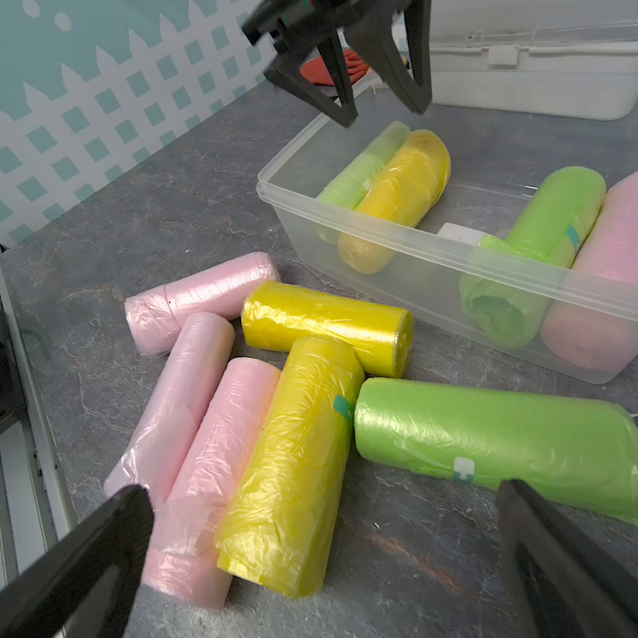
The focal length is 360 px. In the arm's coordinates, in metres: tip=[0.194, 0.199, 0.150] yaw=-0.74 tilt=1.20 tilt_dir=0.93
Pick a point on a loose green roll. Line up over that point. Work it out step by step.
Loose green roll: at (497, 435)
Going straight down, the gripper lands at: (383, 585)
Offset right in the picture ≈ 0.072 m
Offset up in the picture ≈ 0.056 m
Picture right, in the arm's axes = (cos(yaw), sin(yaw)) = (cos(-0.74), sin(-0.74)) = (0.738, -0.674)
Picture up, in the arm's axes = (-sin(yaw), cos(yaw)) = (0.674, 0.738)
Move = offset right * picture right + offset up * picture up = 0.072 * (0.738, -0.674) + 0.056 * (0.674, 0.738) = (0.091, -0.007) m
New position = tip + move = (0.194, 0.199) + (0.091, -0.007) = (0.285, 0.192) m
Distance to move = sqrt(0.091^2 + (-0.007)^2) = 0.091 m
Lined up already (within 0.02 m)? 0.091 >= 0.02, so no
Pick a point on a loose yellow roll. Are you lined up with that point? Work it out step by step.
Loose yellow roll: at (292, 463)
Going straight down, the gripper lands at: (383, 585)
Offset right in the picture ≈ -0.040 m
Offset up in the picture ≈ 0.048 m
Picture right, in the arm's axes = (cos(yaw), sin(yaw)) = (cos(-0.74), sin(-0.74)) = (0.738, -0.674)
Picture up, in the arm's axes = (-sin(yaw), cos(yaw)) = (0.674, 0.738)
Move = offset right * picture right + offset up * picture up = -0.040 * (0.738, -0.674) + 0.048 * (0.674, 0.738) = (0.003, 0.062) m
New position = tip + move = (0.194, 0.199) + (0.003, 0.062) = (0.197, 0.261) m
Distance to move = sqrt(0.003^2 + 0.062^2) = 0.062 m
Lined up (within 0.02 m)? 0.062 >= 0.02, so no
